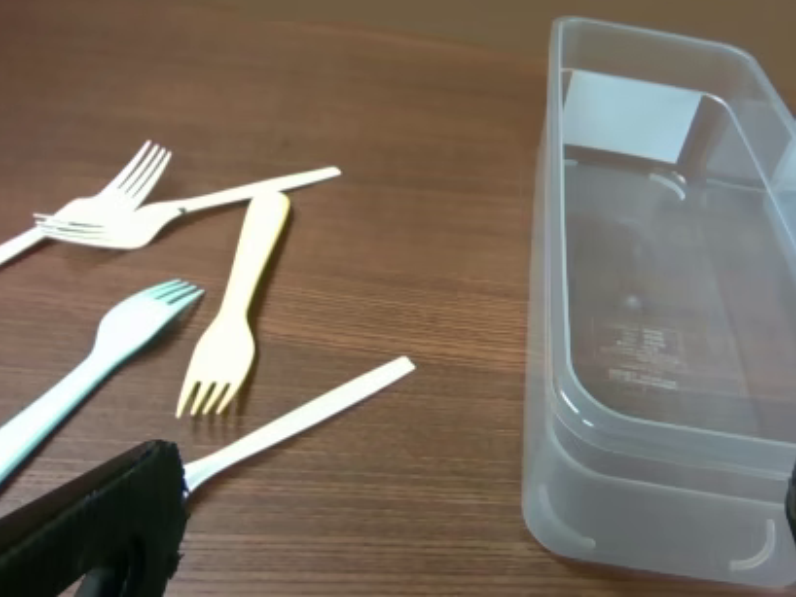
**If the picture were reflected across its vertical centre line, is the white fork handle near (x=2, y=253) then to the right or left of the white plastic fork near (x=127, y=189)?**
right

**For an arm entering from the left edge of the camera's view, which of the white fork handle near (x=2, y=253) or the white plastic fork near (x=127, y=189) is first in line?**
the white fork handle

